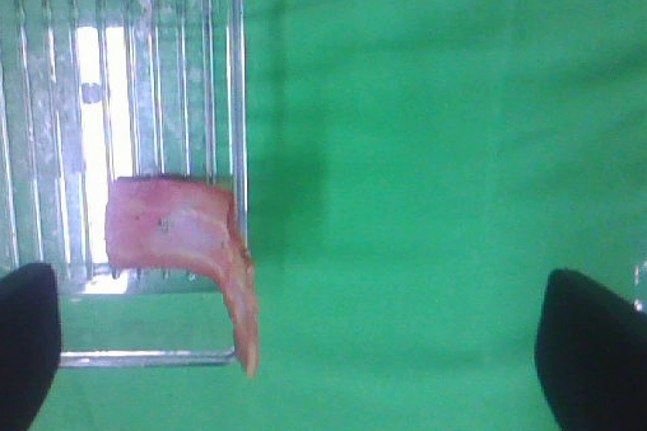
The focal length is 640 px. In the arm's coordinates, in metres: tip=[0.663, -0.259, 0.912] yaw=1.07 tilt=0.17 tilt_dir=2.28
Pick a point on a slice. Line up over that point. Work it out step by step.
Slice: at (166, 223)
Where the gripper would land: (272, 146)
Error right in the image ≈ -0.046 m
Error up in the image ≈ -0.033 m
Image right, in the arm's axes = (cos(yaw), sin(yaw)) = (cos(1.07), sin(1.07)) = (0.480, 0.877)
Image up, in the arm's axes = (-sin(yaw), cos(yaw)) = (-0.877, 0.480)
Move = error right × image right + error up × image up = -0.046 × (0.480, 0.877) + (-0.033) × (-0.877, 0.480) = (0.007, -0.056) m
New position = tip + move = (0.663, -0.259) + (0.007, -0.056) = (0.670, -0.315) m
Length of the move = √(0.007² + (-0.056)²) = 0.056 m
Lined up already (within 0.02 m)? 0.056 ≥ 0.02, so no
